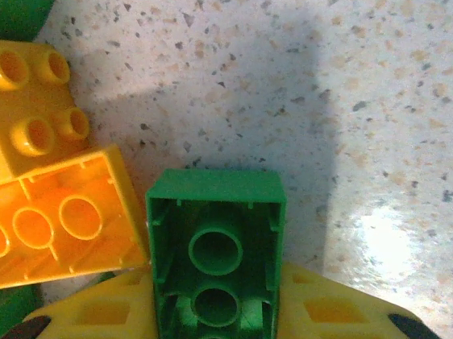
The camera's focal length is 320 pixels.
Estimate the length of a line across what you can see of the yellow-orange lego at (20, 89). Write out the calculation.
Real size ≈ 3.3 cm
Edge pixels: (20, 42), (20, 174)
Apparent size = 174 - 42 = 132 px
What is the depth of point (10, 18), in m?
0.079
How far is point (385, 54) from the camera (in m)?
0.077
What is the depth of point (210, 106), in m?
0.089
